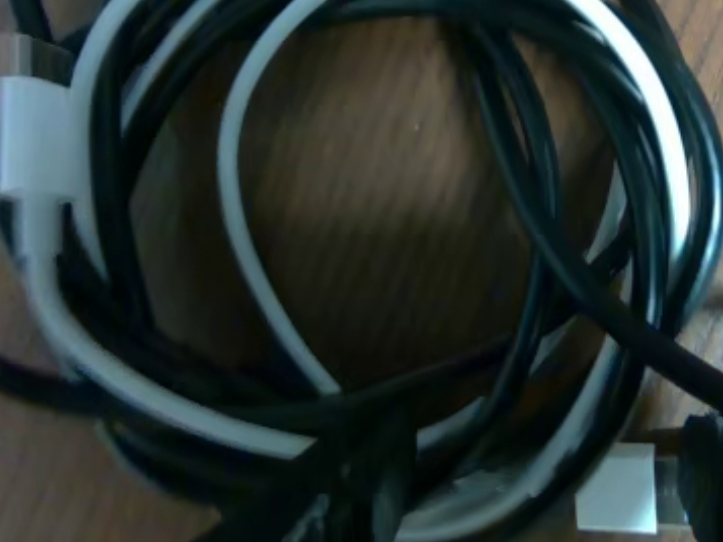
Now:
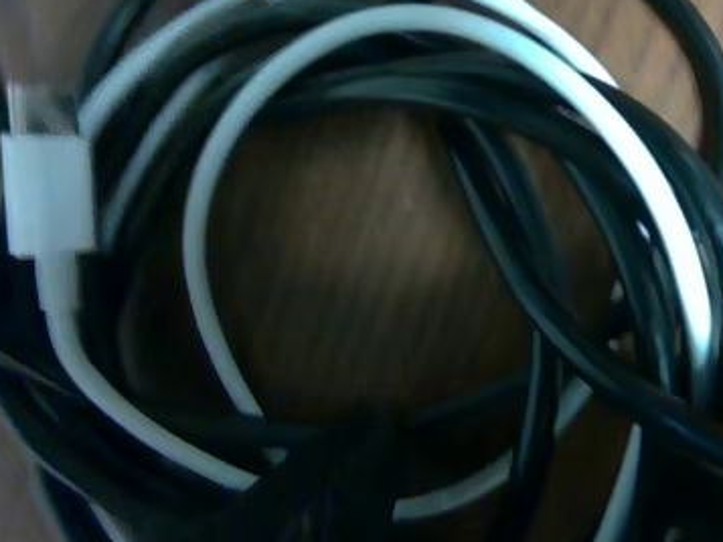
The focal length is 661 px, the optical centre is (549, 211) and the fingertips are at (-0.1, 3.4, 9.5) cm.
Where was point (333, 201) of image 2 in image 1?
[348, 125]
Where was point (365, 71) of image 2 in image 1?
out of view
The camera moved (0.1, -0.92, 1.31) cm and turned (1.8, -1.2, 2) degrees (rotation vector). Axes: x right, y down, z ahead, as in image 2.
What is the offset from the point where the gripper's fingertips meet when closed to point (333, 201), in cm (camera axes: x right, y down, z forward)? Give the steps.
In image 1: (348, 125)
Lens distortion: small
With the camera's turn undone = (348, 125) rotated by (-1.8, 1.2, -2) degrees = (361, 153)
Shift in y = 153 - 201 = -48 px
Pixels from centre = 153 - 211 = -58 px
Depth = (focal length * move down - pixels from centre * move ahead) / shift = (661 * (-0.92) - (-58) * 1.31) / (-48) = (-608.12 - (-75.98)) / (-48) = -532.14 / (-48) = 11.1 cm
Right of the camera = (x - centre x) * depth / focal length = (333 - 549) * 11.1 / 661 = -3.6 cm
Down from the camera = (y - centre y) * depth / focal length = (201 - 211) * 11.1 / 661 = -0.2 cm
From the fingertips = (right, down, depth) - fingertips = (-3.6, -0.2, 11.1) - (-0.1, 3.4, 9.5) = (-3.5, -3.6, 1.6) cm
Between the fingers? no
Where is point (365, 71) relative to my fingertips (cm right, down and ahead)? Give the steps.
In image 1: out of view, so can't triangulate
Depth by eye ≈ 9.8 cm
Right of the camera = (x - centre x) * depth / focal length = (365 - 549) * 9.8 / 661 = -2.7 cm
Down from the camera = (y - centre y) * depth / focal length = (71 - 211) * 9.8 / 661 = -2.1 cm
From the fingertips = (right, down, depth) - fingertips = (-2.7, -2.1, 9.8) - (-0.1, 3.4, 9.5) = (-2.6, -5.5, 0.3) cm
Between the fingers? no
